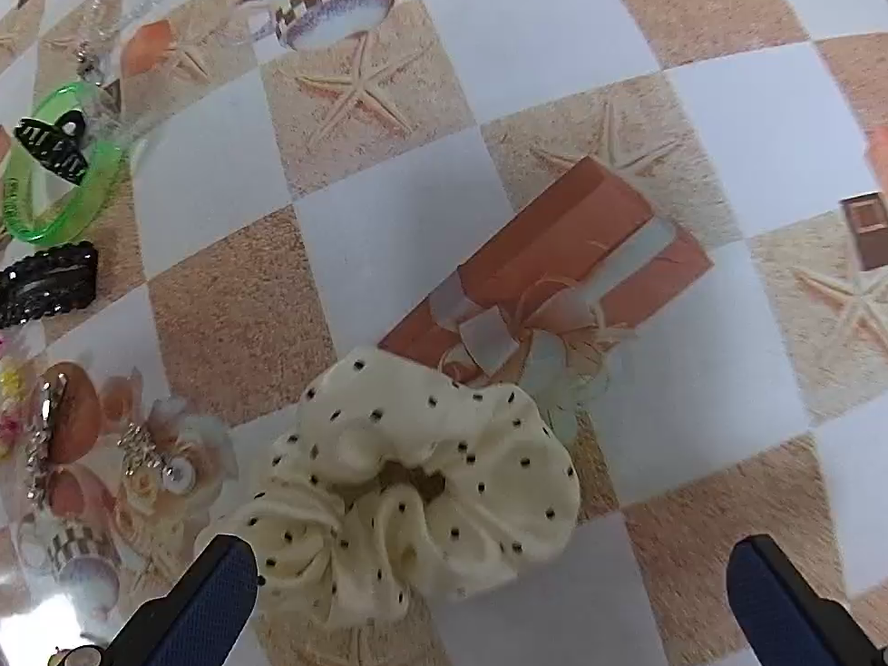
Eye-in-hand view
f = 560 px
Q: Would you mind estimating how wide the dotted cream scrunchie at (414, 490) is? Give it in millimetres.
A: 68 millimetres or so.
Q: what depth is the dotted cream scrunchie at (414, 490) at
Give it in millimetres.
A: The dotted cream scrunchie at (414, 490) sits about 142 millimetres away.
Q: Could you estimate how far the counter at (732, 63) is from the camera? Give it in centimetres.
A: Maybe 15.9 centimetres.
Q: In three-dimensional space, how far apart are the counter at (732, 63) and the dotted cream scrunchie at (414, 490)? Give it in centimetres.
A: They're about 17.5 centimetres apart.
